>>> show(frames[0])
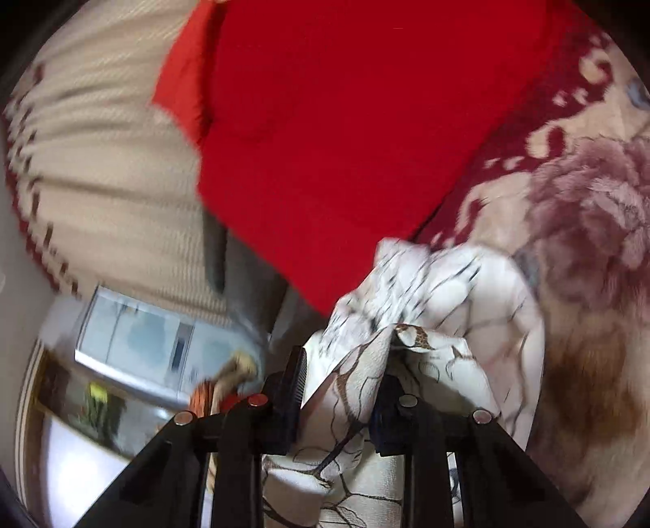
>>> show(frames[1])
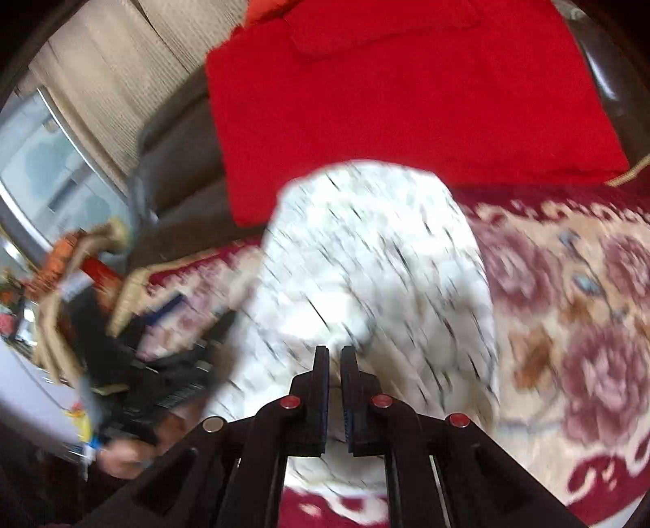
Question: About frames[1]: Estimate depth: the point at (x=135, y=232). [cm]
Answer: That's 80.8cm.

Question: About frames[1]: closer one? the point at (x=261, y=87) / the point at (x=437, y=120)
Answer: The point at (x=437, y=120) is in front.

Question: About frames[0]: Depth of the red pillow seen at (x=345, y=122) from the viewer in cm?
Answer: About 32.6cm from the camera.

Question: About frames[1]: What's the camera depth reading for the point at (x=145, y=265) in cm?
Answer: The depth is 72.3cm.

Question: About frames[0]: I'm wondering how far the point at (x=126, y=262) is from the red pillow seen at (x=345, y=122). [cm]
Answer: Around 133.1cm, point to point.

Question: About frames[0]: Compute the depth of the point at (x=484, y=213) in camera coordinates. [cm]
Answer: Looks like 18.3cm.

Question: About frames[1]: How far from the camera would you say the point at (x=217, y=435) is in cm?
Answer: The camera is 5.9cm from the point at (x=217, y=435).

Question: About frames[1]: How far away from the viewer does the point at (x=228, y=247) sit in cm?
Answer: 51.9cm, roughly.

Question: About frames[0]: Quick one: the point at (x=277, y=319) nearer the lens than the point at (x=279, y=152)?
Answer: no

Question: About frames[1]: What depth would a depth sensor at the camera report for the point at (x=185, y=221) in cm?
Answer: Depth: 60.5cm.

